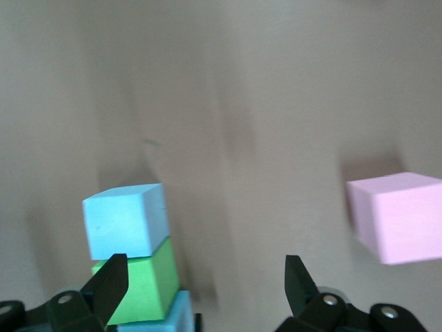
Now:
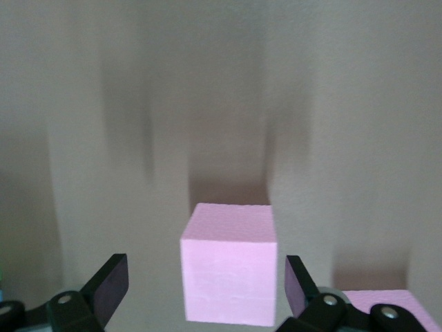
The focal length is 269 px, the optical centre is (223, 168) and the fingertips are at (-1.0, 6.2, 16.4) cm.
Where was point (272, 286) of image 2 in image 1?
out of view
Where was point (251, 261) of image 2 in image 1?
[431, 201]
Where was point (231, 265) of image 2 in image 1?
[415, 208]
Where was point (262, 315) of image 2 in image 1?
out of view
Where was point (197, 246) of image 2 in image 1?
[386, 197]
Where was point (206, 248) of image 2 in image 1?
[394, 198]
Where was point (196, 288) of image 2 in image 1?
[392, 233]
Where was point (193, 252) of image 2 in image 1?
[384, 203]
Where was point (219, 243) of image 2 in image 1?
[404, 191]
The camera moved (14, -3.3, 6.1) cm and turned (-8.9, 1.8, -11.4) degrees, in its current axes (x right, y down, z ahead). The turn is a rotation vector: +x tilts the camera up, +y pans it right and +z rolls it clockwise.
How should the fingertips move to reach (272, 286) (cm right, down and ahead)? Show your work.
In image 1: out of view, so can't triangulate
Estimated depth ≈ 16.6 cm
Right of the camera = (x − centre x) × depth / focal length = (272 − 223) × 16.6 / 269 = 3.0 cm
Down from the camera = (y − centre y) × depth / focal length = (286 − 168) × 16.6 / 269 = 7.3 cm
From the fingertips = (right, down, depth) − fingertips = (3.0, 7.3, 16.6) − (-1.0, 6.2, 16.4) = (4.0, 1.1, 0.2) cm
Between the fingers? maybe
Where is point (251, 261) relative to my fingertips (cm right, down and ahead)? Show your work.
In image 1: (431, 201)
Lens distortion: small
Without the rotation = (431, 201) rotated by (8.9, -1.8, 11.4) degrees = (408, 197)
Shift in x = 408 − 251 = 157 px
Pixels from centre = 408 − 223 = 185 px
Depth = (focal length × move right − pixels from centre × move ahead) / shift = (269 × 14 − 185 × 6.1) / 157 = (3766 − 1128.5) / 157 = 2637.5 / 157 = 16.8 cm
Right of the camera = (x − centre x) × depth / focal length = (251 − 223) × 16.8 / 269 = 1.7 cm
Down from the camera = (y − centre y) × depth / focal length = (261 − 168) × 16.8 / 269 = 5.8 cm
From the fingertips = (right, down, depth) − fingertips = (1.7, 5.8, 16.8) − (-1.0, 6.2, 16.4) = (2.7, -0.4, 0.4) cm
Between the fingers? maybe
